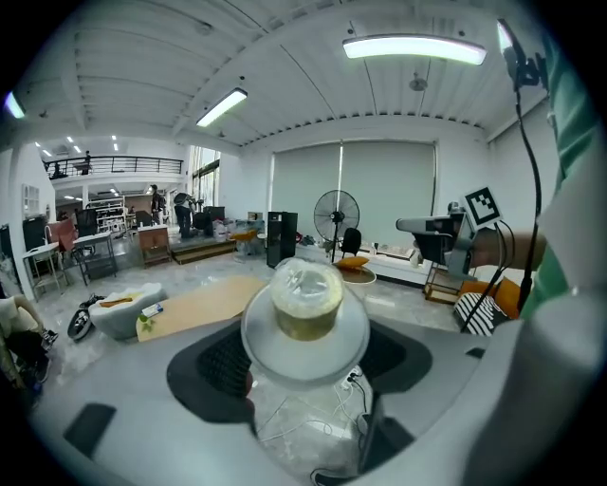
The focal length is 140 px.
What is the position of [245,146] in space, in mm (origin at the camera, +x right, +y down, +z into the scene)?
(-1645, -2823, 3562)

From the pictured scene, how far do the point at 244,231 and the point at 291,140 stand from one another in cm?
240.6

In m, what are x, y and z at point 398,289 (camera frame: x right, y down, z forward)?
(1.689, 0.816, 2.143)

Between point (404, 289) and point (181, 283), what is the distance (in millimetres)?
3732

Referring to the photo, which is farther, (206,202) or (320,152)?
(206,202)

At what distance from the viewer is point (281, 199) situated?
11.728 feet

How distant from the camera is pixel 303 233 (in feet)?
11.043

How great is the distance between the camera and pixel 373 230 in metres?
2.638

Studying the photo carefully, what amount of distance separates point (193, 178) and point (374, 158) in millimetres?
8204

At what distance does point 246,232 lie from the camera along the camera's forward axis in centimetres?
297.5

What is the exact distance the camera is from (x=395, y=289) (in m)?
2.149

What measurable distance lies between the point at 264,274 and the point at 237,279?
123.5 cm

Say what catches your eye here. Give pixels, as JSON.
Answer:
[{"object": "container", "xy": [305, 303]}]

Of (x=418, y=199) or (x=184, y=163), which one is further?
(x=184, y=163)

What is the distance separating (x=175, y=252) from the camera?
256.8 centimetres

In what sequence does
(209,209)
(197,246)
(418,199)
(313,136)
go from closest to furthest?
(418,199)
(313,136)
(197,246)
(209,209)

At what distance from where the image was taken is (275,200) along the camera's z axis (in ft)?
12.051

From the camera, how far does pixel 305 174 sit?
312.1cm
